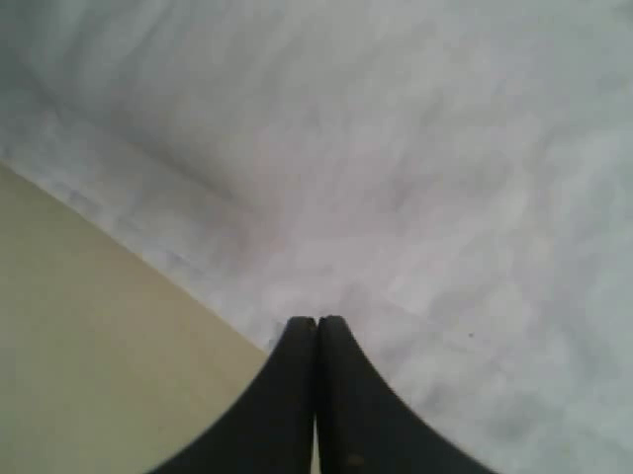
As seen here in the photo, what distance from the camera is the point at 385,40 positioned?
0.487 ft

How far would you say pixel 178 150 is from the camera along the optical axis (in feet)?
0.568

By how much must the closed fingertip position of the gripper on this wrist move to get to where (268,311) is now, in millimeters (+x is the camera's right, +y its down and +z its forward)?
(-16, 1, 52)

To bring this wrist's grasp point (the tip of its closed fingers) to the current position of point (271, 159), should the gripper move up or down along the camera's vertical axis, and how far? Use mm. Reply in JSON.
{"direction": "up", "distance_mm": 52}

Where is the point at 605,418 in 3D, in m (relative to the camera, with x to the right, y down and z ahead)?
(0.082, 0.056, 0.139)

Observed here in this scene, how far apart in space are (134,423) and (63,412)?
0.117ft

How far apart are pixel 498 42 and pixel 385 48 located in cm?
3.2

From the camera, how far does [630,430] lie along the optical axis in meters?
0.137

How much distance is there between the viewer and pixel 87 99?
0.183 m

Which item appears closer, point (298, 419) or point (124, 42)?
point (298, 419)

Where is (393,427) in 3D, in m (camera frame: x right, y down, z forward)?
(0.011, 0.031, 0.072)

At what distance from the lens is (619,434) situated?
138 mm

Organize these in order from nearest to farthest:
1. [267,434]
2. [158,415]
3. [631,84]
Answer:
[267,434]
[631,84]
[158,415]

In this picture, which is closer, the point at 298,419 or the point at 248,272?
the point at 298,419

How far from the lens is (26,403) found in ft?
0.707

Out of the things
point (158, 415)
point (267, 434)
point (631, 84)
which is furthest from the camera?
point (158, 415)

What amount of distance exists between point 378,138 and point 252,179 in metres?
0.045

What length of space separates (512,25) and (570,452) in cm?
12.3

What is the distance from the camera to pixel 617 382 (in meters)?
0.137

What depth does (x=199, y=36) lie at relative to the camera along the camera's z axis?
165 millimetres

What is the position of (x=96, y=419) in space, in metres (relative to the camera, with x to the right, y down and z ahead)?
(-0.091, 0.083, 0.204)

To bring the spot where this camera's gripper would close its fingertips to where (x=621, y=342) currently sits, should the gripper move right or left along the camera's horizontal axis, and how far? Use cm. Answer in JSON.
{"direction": "right", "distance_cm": 8.5}

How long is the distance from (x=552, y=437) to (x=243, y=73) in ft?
0.482

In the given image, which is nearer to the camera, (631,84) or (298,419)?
(298,419)

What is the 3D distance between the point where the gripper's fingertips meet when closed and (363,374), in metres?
0.033

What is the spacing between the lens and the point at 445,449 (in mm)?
66
